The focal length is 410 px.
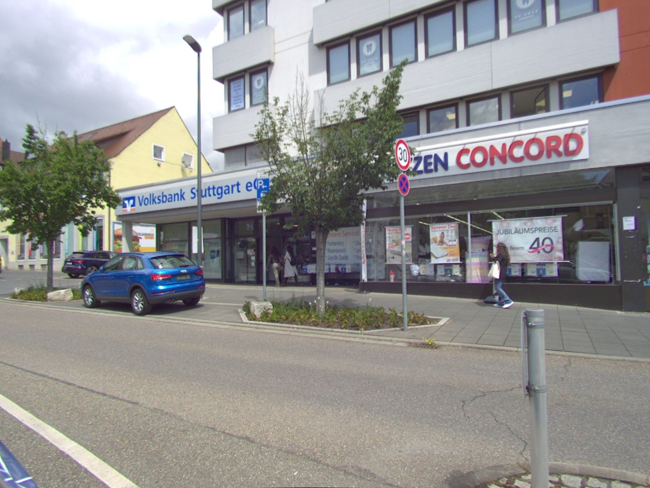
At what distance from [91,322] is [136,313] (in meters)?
1.03

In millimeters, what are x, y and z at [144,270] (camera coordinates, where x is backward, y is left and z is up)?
(-10283, 4652, -669)

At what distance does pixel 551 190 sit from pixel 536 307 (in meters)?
3.80

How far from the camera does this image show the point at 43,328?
8548 millimetres

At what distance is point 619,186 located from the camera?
398 inches

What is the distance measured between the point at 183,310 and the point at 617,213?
1225 centimetres

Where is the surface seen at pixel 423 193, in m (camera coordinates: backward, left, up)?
(-13.20, -3.16, 1.59)

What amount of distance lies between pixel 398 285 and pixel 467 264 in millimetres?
2137

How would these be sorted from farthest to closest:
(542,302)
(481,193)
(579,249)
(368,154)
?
(481,193) > (579,249) > (542,302) > (368,154)

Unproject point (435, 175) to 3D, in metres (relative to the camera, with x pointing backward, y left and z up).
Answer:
(-12.07, -3.26, 1.96)

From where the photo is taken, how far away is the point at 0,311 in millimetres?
11555

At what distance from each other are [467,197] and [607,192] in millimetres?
3744

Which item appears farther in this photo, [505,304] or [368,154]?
[505,304]

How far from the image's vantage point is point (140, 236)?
1163 inches

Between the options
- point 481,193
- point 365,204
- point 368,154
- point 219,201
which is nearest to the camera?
point 368,154

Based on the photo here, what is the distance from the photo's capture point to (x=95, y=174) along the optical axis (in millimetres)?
14037

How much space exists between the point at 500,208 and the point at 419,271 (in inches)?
118

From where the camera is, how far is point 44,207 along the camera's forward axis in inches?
530

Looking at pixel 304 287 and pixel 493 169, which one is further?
pixel 304 287

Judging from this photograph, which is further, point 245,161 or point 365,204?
point 245,161

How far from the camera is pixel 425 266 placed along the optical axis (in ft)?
50.0

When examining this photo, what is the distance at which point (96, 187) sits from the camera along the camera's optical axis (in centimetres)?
1484

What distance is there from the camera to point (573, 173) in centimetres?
1064
